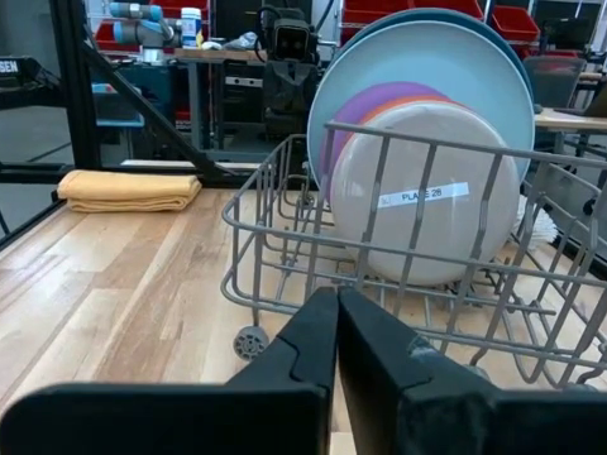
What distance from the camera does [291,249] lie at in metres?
0.51

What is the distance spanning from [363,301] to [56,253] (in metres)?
0.49

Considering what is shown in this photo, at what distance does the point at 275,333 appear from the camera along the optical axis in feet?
1.19

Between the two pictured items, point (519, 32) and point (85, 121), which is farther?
point (519, 32)

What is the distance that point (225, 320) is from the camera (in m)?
0.38

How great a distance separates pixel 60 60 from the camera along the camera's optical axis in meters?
0.63

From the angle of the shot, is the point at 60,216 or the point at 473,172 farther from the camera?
the point at 60,216

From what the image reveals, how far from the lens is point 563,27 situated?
387.1 cm

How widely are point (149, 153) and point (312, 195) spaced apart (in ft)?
7.03

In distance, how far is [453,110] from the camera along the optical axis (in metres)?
0.34

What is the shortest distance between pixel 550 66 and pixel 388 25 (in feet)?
9.09

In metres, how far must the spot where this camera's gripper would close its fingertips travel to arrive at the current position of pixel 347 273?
0.36

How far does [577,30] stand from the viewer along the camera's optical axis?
3.87 m

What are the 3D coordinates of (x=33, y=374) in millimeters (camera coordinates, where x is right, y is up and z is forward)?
(-204, -112, 304)

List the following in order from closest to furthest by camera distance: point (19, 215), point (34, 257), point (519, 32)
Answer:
point (34, 257) → point (19, 215) → point (519, 32)

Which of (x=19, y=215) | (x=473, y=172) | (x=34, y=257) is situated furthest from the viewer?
(x=19, y=215)

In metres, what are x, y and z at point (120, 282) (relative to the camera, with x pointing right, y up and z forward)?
(-0.193, -0.058, 0.428)

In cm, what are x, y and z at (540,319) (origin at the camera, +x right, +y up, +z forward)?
(22.5, -8.7, 39.1)

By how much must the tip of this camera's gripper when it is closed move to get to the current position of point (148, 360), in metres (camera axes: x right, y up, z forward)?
(-0.133, -0.088, 0.215)

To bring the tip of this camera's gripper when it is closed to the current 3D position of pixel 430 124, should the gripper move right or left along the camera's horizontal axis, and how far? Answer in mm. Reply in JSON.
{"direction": "right", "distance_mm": 97}

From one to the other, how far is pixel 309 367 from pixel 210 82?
286.0 cm

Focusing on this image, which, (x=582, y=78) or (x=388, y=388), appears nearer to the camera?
(x=388, y=388)

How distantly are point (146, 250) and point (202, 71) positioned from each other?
223.6 cm

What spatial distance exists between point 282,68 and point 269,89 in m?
0.03

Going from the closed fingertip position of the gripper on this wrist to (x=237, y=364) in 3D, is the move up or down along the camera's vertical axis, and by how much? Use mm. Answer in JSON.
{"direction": "down", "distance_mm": 91}

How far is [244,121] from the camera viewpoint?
3.52 meters

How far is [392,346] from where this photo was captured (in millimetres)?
70
